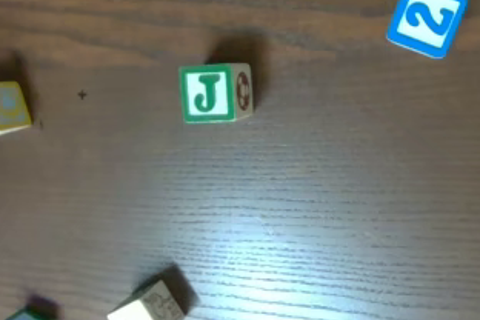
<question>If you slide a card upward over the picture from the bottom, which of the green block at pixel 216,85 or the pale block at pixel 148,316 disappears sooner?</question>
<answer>the pale block</answer>
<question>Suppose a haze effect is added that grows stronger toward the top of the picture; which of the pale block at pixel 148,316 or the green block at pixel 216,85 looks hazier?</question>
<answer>the green block</answer>
